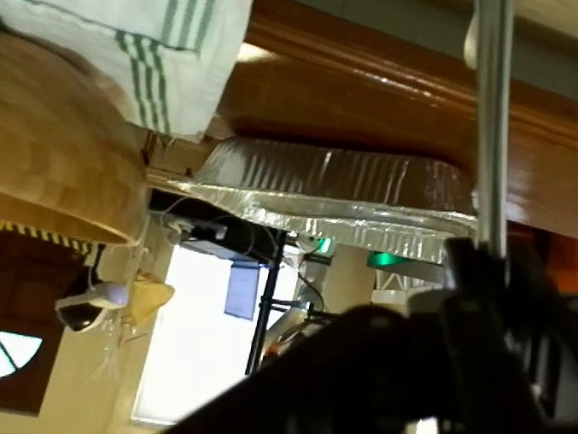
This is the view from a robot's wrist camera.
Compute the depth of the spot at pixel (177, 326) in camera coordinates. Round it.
4.16 meters.
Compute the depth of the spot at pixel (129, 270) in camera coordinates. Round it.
3.66 meters.
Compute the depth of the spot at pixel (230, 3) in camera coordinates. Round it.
0.44 meters.
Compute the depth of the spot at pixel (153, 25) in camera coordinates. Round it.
0.45 meters.
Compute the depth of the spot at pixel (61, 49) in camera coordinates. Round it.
0.52 meters.
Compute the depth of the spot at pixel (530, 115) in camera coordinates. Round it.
0.49 meters.
